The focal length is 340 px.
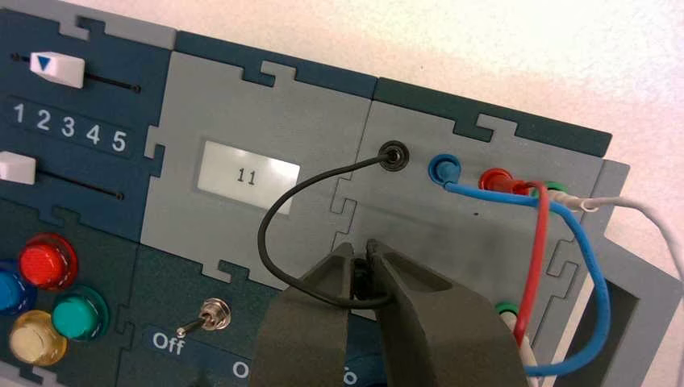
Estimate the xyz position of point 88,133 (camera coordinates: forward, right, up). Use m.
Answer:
(0.178, -0.131, 0.030)

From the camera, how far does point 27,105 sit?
181 millimetres

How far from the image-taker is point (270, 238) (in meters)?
0.171

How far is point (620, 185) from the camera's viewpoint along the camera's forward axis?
0.471 ft

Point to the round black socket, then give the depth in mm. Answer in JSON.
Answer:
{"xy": [394, 156], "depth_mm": 153}

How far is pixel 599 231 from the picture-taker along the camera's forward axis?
148mm

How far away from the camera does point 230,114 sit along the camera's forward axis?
0.544 feet

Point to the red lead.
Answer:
(540, 243)

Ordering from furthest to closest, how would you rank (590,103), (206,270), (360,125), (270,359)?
1. (590,103)
2. (206,270)
3. (360,125)
4. (270,359)

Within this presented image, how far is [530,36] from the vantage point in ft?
0.723

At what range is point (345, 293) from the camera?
0.090 meters

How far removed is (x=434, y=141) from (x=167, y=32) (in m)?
0.138

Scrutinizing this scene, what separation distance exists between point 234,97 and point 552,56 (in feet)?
0.658

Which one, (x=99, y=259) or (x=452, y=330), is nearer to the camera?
(x=452, y=330)

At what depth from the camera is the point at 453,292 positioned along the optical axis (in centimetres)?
8.8

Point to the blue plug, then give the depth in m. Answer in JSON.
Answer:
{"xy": [443, 168], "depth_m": 0.149}

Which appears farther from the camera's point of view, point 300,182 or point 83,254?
point 83,254

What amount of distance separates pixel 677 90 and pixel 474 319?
0.244 m

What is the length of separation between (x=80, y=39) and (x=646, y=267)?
28.7cm

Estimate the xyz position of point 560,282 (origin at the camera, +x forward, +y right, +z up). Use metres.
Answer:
(0.152, 0.099, -0.041)
